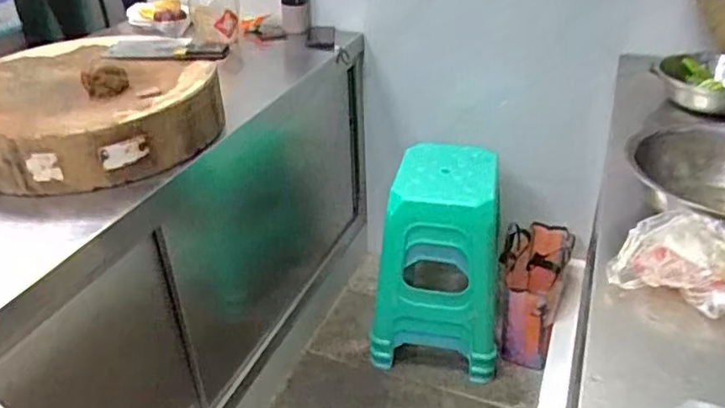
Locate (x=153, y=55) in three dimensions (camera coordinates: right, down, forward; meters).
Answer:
(-0.490, -0.349, 1.390)

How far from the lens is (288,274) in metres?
2.045

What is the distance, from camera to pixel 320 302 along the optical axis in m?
1.991

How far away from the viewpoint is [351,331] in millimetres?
1893

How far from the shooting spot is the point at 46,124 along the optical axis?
1055 mm

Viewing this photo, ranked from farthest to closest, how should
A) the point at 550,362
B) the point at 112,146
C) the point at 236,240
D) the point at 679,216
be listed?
the point at 236,240, the point at 550,362, the point at 112,146, the point at 679,216

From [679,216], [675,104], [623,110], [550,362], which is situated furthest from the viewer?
[550,362]

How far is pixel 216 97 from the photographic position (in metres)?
1.260

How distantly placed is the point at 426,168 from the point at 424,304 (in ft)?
1.203

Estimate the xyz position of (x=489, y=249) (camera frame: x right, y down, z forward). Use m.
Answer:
(0.324, 0.116, 1.516)

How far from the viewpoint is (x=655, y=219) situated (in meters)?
0.751

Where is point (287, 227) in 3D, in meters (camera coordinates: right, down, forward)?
(-0.247, 0.077, 1.946)

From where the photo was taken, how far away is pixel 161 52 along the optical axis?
4.572 ft

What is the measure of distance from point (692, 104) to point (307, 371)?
1209 mm

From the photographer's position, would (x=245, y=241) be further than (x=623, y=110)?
Yes

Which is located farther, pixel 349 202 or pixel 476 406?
pixel 349 202

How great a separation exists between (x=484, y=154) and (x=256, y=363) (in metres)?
0.837

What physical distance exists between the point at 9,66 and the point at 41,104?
23.4 cm

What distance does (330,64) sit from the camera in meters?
1.642

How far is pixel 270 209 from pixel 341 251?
32.7 cm

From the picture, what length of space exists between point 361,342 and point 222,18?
1.095 metres

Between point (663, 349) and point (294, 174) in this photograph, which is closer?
point (663, 349)

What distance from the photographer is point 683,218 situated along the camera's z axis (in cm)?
73.7
